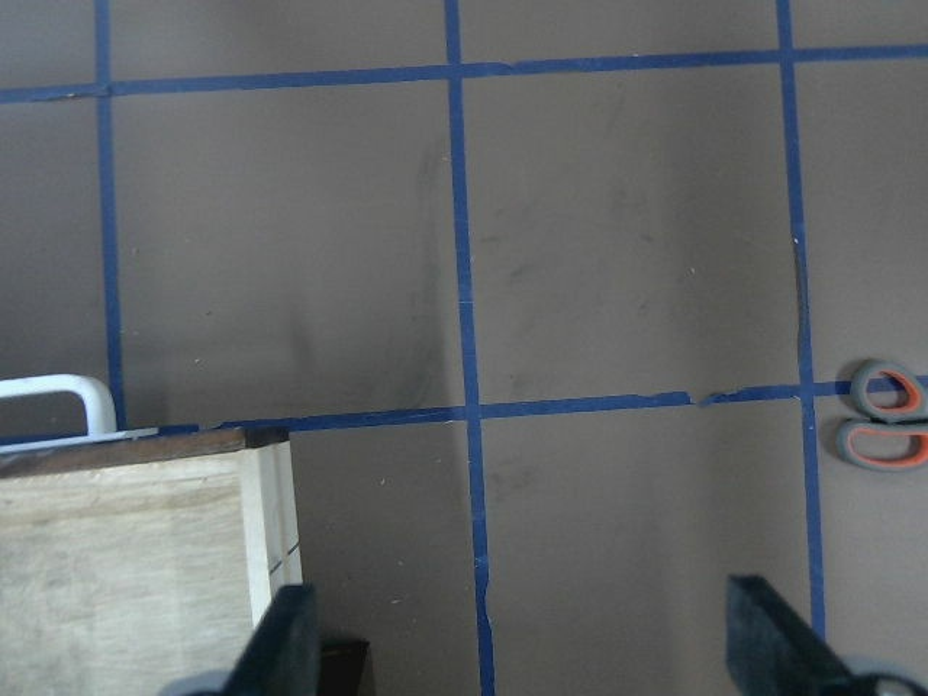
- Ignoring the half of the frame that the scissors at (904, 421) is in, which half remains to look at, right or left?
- Left.
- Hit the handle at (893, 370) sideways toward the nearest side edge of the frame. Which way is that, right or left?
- Right.
